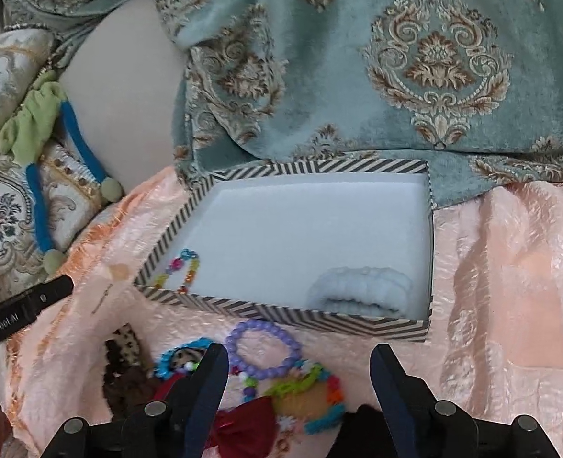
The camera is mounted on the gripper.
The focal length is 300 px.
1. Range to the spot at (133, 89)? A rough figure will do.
23in
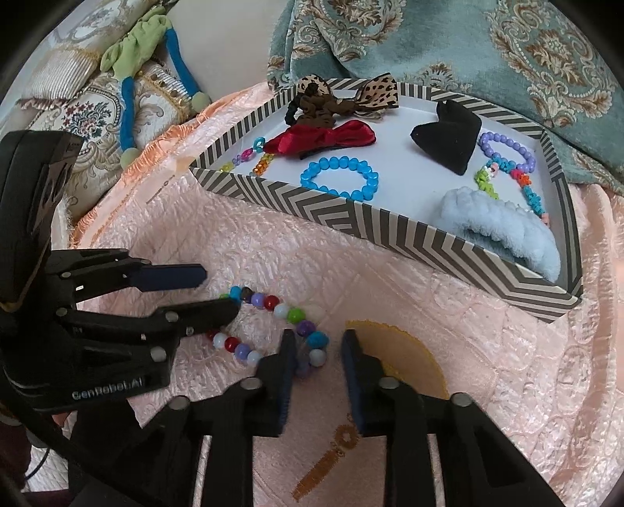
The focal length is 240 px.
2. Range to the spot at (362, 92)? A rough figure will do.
8in
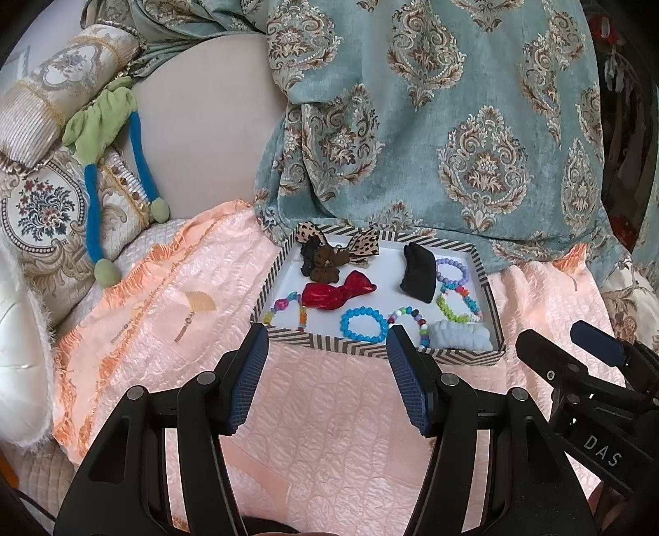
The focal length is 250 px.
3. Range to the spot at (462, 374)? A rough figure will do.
10in
